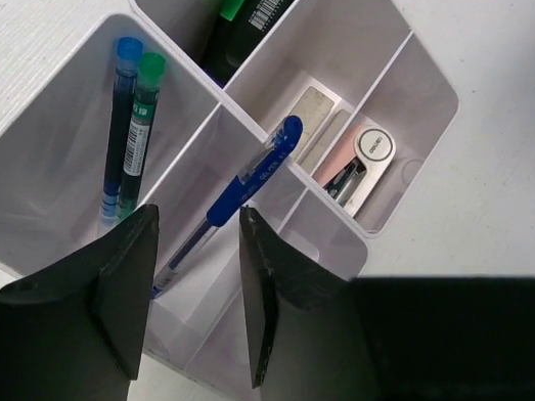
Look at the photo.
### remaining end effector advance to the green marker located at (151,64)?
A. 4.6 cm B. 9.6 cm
A

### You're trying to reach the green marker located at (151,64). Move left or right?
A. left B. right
A

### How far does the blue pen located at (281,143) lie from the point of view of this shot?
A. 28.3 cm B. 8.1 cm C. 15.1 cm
C

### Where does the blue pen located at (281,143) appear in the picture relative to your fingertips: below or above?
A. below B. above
B

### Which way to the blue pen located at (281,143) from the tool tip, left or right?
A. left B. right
B

